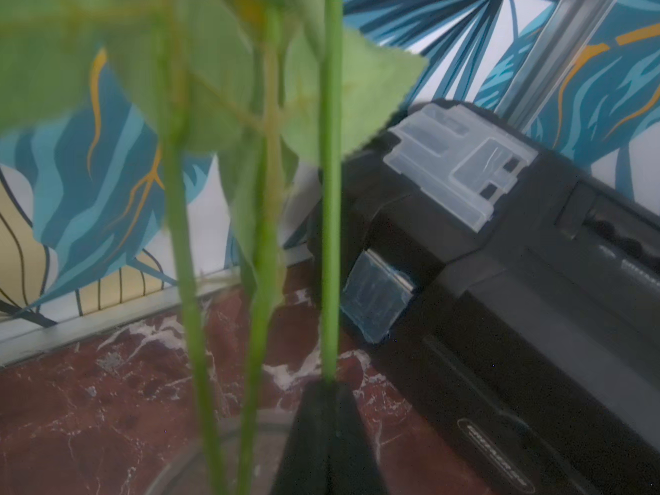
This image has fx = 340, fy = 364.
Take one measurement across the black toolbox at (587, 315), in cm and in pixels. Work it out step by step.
Real size ≈ 23.9 cm
Opposite edges: (488, 482), (649, 212)
Size in pixels = √((649 - 488)² + (482 - 212)²) = 314 px
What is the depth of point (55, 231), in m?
0.26
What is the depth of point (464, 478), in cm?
28.9
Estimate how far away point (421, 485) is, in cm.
28.1
